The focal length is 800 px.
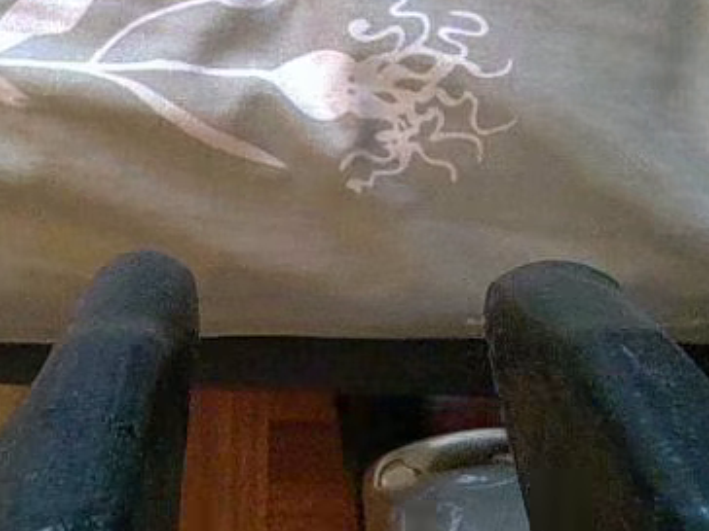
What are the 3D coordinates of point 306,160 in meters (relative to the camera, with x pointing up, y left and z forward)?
(0.031, 0.014, 0.231)

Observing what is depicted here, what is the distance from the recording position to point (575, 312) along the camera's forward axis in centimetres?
8.7

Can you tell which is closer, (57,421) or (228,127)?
(57,421)

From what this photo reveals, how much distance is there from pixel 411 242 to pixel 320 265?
1.15 inches

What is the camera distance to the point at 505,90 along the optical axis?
22.9cm

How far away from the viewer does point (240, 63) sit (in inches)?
8.94

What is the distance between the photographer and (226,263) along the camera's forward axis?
245mm

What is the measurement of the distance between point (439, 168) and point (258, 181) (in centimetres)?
5.4

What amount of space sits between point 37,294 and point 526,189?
0.16 meters

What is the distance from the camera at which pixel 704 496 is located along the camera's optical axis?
2.44 inches

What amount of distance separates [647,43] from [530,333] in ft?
0.55

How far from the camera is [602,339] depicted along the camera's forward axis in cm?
7.9

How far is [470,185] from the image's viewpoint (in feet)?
0.77

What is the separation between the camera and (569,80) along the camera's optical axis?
0.755 ft

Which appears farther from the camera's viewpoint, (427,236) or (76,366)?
(427,236)

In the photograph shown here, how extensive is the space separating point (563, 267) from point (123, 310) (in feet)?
0.18

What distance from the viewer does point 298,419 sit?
27.01 inches

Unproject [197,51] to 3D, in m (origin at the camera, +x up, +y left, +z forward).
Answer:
(0.063, 0.046, 0.226)

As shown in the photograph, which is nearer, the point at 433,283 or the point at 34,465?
the point at 34,465

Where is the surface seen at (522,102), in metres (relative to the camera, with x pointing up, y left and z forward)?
(0.047, -0.048, 0.230)

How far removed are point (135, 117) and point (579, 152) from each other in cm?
13.1
